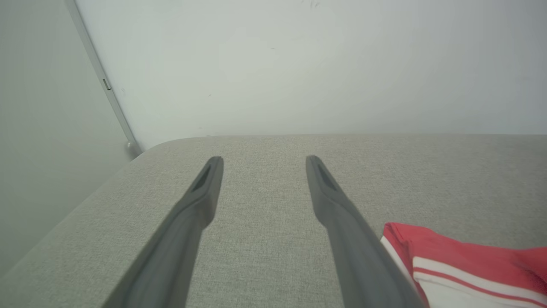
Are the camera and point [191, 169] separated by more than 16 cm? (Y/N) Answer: Y
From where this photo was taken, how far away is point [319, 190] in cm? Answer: 8.2
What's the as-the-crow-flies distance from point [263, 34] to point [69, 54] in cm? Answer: 53.7
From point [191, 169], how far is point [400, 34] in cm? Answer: 55.9
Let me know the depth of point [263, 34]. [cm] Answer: 53.8
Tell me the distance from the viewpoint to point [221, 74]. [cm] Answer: 60.9
